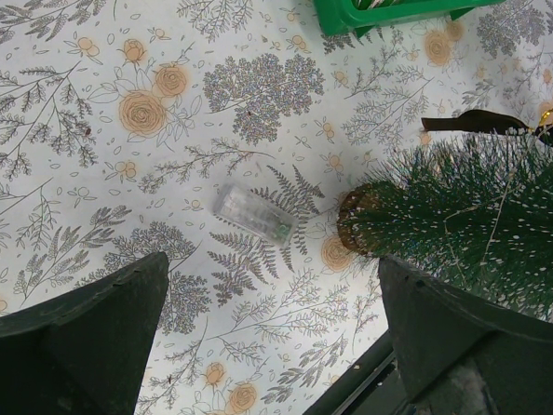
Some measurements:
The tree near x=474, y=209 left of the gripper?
no
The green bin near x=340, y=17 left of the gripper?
no
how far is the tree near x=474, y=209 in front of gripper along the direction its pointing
1.8 in
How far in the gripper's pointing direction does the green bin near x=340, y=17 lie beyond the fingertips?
10.9 in
